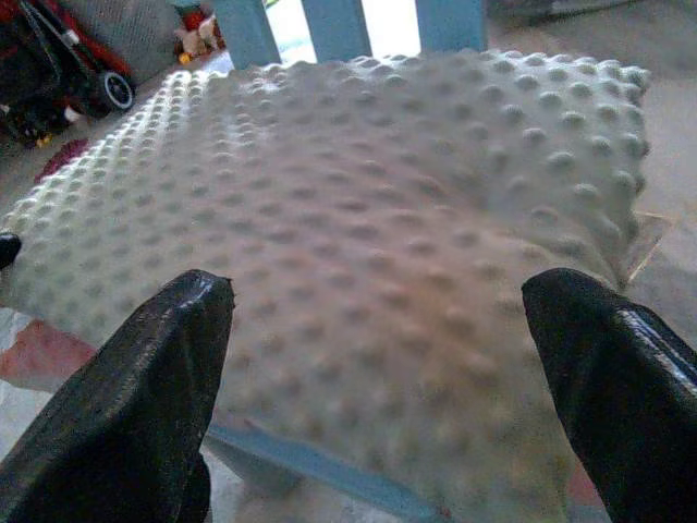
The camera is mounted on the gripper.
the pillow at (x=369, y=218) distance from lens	19 centimeters
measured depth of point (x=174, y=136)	29 centimeters
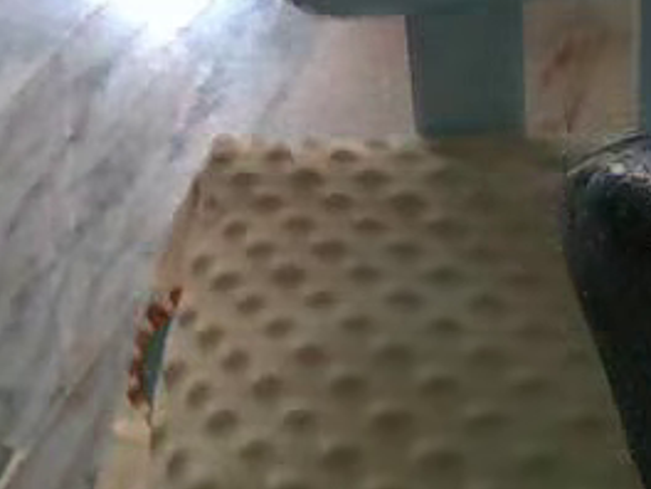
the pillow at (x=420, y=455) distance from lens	31 centimeters
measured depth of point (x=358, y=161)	42 centimeters
